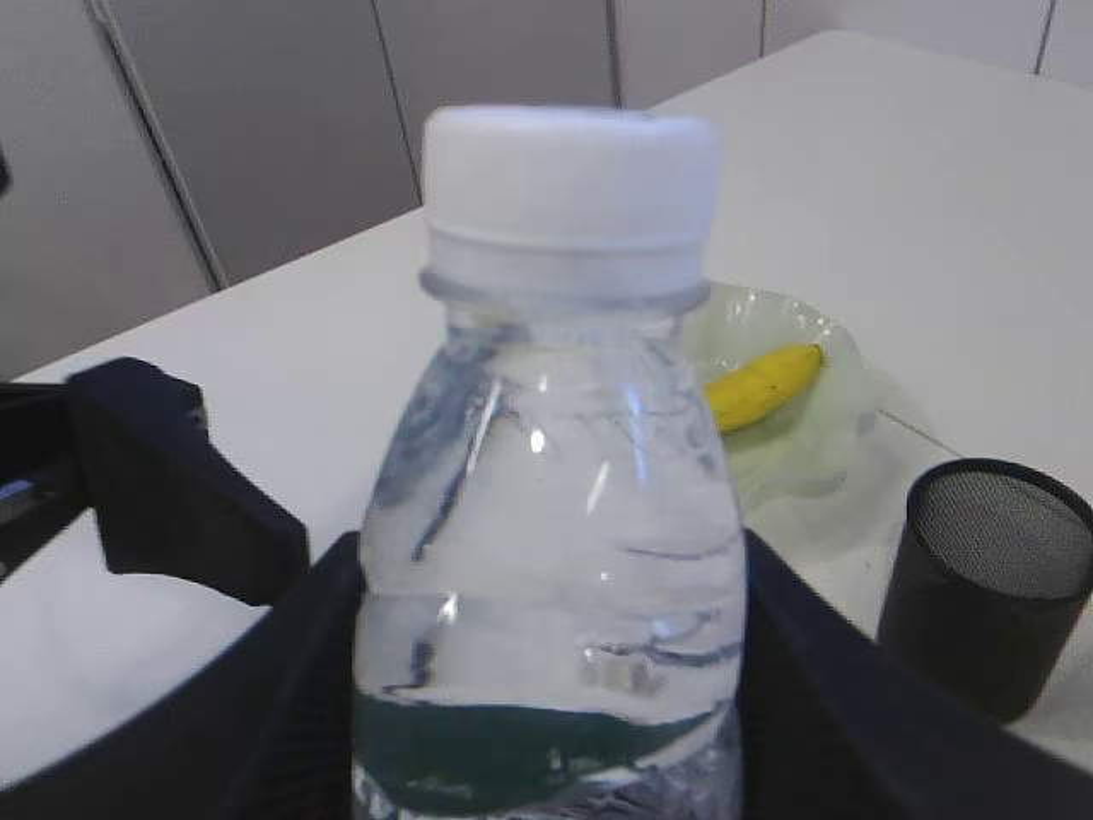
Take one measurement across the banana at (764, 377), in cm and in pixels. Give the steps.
Actual size ≈ 3.6 cm
Opposite edges: (756, 359), (778, 405)
Size in the image = √((778 - 756)² + (405 - 359)²) = 51 px
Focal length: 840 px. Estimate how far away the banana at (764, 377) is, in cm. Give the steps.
Depth = focal length × actual size / size in the image = 840 × 3.6 / 51 = 59.3 cm
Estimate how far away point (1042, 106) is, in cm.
94.0
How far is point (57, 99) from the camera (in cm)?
127.5
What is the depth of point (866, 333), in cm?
67.0
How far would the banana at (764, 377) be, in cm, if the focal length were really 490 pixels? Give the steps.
Depth = focal length × actual size / size in the image = 490 × 3.6 / 51 = 34.6 cm
